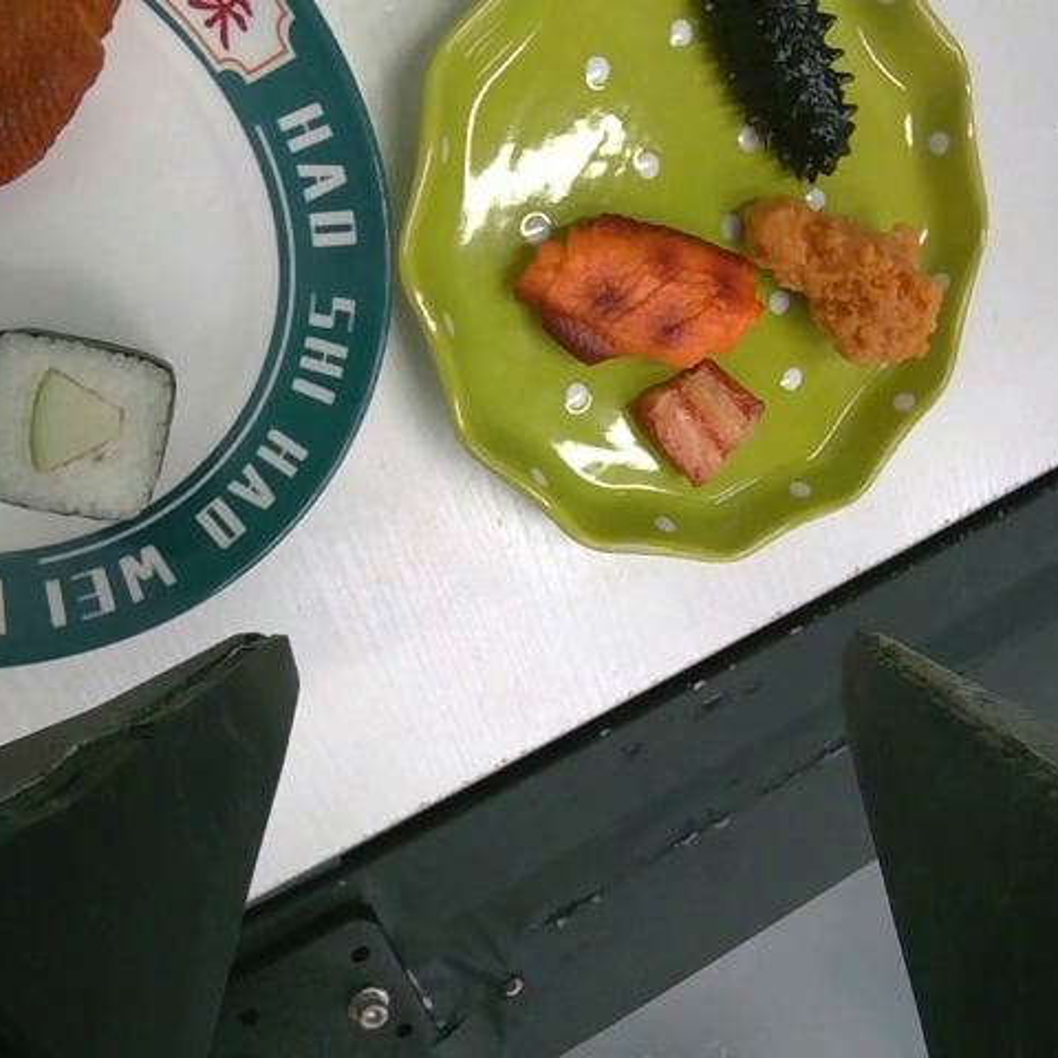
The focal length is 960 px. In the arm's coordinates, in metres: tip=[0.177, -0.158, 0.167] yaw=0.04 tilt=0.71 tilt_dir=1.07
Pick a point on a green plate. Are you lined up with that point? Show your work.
Green plate: at (583, 122)
Going straight down, the gripper lands at: (360, 471)
Error right in the image ≈ 0.066 m
Error up in the image ≈ 0.097 m
Image right, in the arm's axes = (cos(yaw), sin(yaw)) = (cos(0.04), sin(0.04)) = (0.999, 0.040)
Image up, in the arm's axes = (-sin(yaw), cos(yaw)) = (-0.040, 0.999)
Move = error right * image right + error up * image up = 0.066 * (0.999, 0.040) + 0.097 * (-0.040, 0.999) = (0.062, 0.100) m
Goal = tip + move = (0.177, -0.158) + (0.062, 0.100) = (0.239, -0.058) m
Length of the move = sqrt(0.062^2 + 0.100^2) = 0.118 m
Lined up (within 0.02 m)? 0.118 >= 0.02, so no
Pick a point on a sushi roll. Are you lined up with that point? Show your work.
Sushi roll: at (76, 397)
Going straight down, the gripper lands at: (360, 471)
Error right in the image ≈ -0.071 m
Error up in the image ≈ 0.029 m
Image right, in the arm's axes = (cos(yaw), sin(yaw)) = (cos(0.04), sin(0.04)) = (0.999, 0.040)
Image up, in the arm's axes = (-sin(yaw), cos(yaw)) = (-0.040, 0.999)
Move = error right * image right + error up * image up = -0.071 * (0.999, 0.040) + 0.029 * (-0.040, 0.999) = (-0.072, 0.026) m
Goal = tip + move = (0.177, -0.158) + (-0.072, 0.026) = (0.105, -0.132) m
Length of the move = sqrt((-0.072)^2 + 0.026^2) = 0.077 m
Lined up (within 0.02 m)? 0.077 >= 0.02, so no
